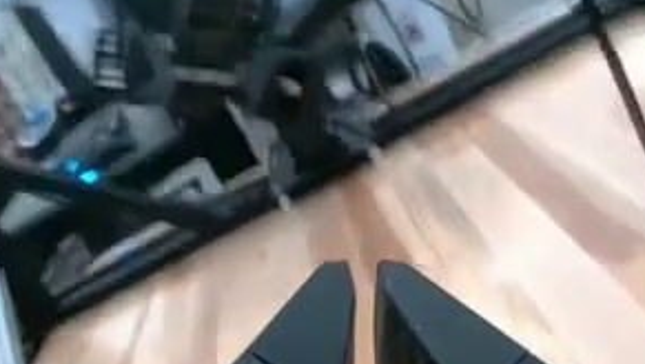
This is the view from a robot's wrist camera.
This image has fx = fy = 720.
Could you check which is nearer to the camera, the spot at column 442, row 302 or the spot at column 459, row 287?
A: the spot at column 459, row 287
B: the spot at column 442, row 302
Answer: B
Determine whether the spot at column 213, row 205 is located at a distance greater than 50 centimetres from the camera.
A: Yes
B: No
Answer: A
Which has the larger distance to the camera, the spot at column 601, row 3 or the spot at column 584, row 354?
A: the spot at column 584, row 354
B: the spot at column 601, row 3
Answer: B
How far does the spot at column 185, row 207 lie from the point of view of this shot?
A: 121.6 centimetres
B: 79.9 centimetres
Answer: B
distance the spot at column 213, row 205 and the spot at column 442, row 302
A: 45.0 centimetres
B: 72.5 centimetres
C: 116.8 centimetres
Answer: B
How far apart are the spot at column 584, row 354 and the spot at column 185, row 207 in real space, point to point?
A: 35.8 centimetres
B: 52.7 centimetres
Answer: B
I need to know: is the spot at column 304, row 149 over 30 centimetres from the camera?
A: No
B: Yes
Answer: B
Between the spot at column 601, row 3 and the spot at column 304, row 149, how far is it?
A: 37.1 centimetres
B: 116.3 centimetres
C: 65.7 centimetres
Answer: A
